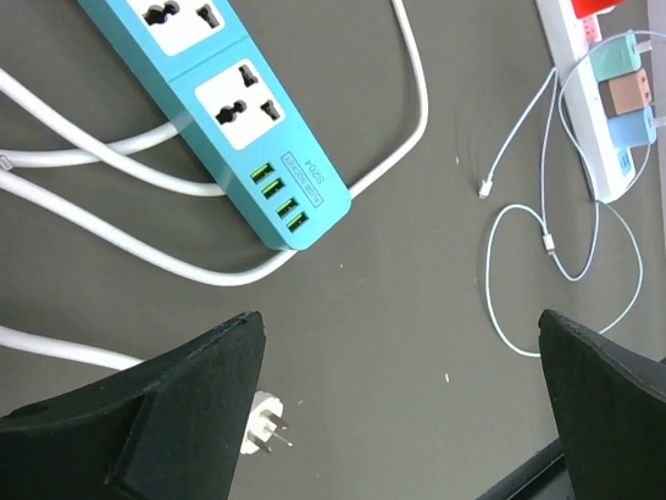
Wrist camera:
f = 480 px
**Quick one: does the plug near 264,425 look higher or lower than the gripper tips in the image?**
lower

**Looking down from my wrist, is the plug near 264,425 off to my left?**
yes

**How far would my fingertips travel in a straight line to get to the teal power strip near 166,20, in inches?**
6.9 inches

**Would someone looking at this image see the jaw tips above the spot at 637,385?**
yes

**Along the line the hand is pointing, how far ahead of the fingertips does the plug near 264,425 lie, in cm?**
1.5 centimetres

